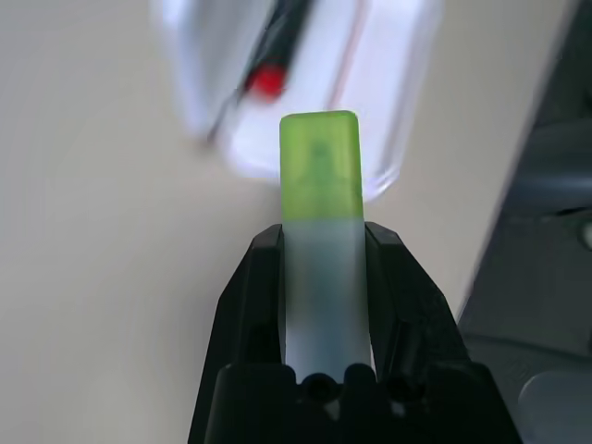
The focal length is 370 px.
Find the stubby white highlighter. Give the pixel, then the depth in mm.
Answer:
[321,278], 104 mm

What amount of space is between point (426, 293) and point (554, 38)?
205mm

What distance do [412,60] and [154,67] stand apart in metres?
0.145

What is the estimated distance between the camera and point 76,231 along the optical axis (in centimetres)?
17.7

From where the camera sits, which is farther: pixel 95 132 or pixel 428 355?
pixel 95 132

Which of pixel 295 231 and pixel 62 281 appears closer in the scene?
pixel 295 231

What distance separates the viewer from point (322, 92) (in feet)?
0.641

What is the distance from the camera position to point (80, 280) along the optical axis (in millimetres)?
169

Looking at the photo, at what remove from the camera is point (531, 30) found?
0.205 meters

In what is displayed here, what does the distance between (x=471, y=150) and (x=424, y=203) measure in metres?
0.039

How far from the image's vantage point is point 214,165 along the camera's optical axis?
185 millimetres

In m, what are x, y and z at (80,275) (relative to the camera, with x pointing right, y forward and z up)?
(-0.100, 0.170, -0.024)

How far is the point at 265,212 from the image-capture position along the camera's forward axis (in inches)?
6.93

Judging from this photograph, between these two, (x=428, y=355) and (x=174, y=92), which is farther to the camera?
(x=174, y=92)

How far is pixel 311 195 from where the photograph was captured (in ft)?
0.356

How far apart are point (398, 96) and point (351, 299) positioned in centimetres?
13.2

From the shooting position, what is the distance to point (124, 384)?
154mm

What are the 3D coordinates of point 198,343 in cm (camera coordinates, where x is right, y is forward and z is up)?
(-4.2, 15.9, -5.3)
